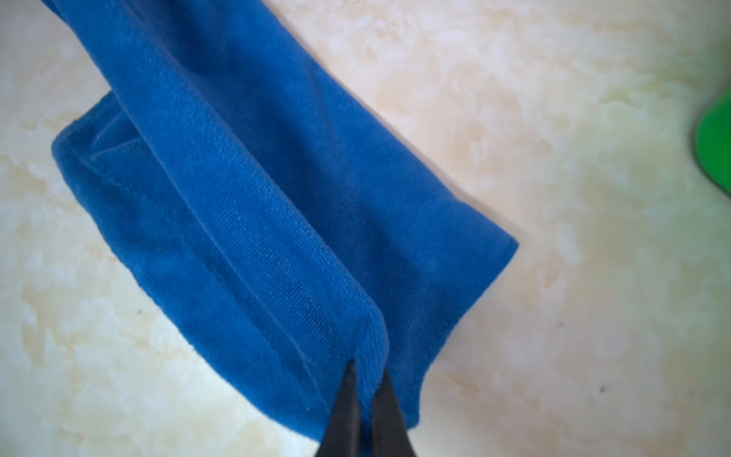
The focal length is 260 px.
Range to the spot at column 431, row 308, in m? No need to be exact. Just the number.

0.16

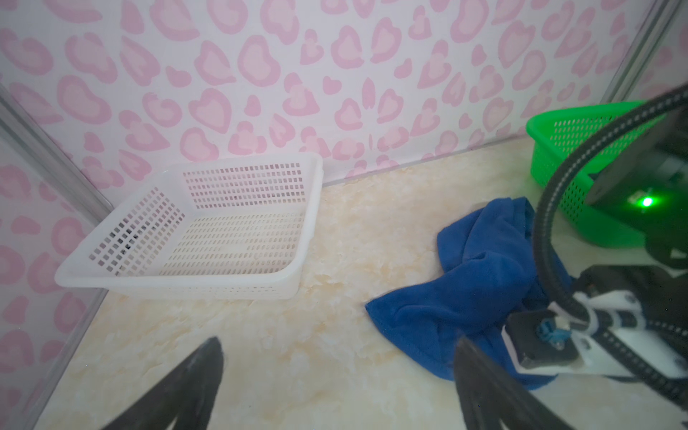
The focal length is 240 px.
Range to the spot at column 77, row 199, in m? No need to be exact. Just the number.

0.47

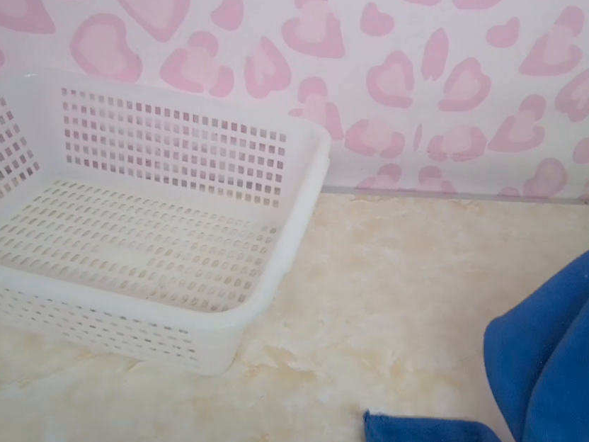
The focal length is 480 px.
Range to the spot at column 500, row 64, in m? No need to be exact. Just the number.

0.52

